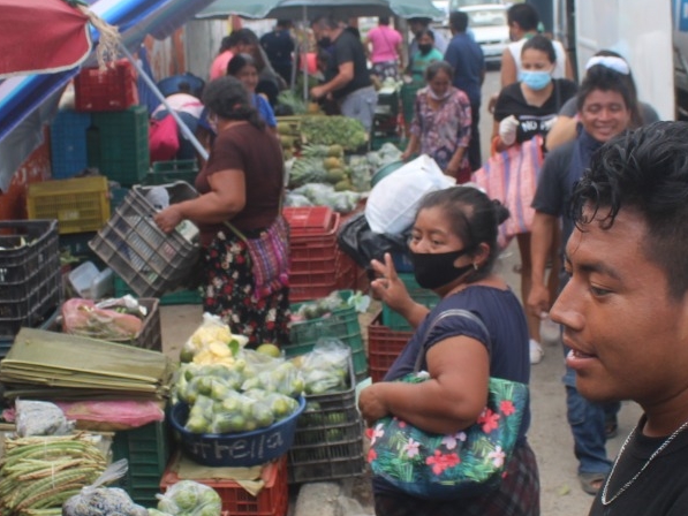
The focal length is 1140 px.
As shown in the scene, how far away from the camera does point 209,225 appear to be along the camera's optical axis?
6.54 metres

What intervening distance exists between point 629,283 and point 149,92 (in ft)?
33.3

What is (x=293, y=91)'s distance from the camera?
16.6 metres

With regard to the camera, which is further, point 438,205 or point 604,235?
point 438,205

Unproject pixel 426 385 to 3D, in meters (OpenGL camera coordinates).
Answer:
(0.23, -0.35, -3.15)

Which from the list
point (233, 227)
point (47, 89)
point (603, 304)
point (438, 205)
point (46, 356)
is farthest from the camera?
point (47, 89)

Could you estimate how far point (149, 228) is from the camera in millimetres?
7056

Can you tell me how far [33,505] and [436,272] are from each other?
1.48 metres

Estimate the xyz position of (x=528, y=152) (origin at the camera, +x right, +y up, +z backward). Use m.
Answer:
(1.23, 0.71, -7.69)

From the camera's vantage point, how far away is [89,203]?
919cm

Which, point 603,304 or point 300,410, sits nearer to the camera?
point 603,304

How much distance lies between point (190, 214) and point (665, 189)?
4.91 m

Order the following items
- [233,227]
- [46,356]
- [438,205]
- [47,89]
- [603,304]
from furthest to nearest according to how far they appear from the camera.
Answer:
[47,89], [233,227], [46,356], [438,205], [603,304]

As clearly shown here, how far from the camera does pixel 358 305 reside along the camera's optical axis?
24.1 feet

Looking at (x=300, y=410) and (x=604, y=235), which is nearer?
(x=604, y=235)

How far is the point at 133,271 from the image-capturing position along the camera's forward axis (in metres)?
7.05

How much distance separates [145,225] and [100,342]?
187 cm

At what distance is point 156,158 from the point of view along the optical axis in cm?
1098

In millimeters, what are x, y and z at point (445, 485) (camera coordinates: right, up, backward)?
(282, -635, -3197)

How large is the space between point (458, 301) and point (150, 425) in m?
2.09

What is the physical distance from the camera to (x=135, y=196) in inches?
282

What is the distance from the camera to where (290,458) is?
5650mm

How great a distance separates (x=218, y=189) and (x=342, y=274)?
2.50 metres
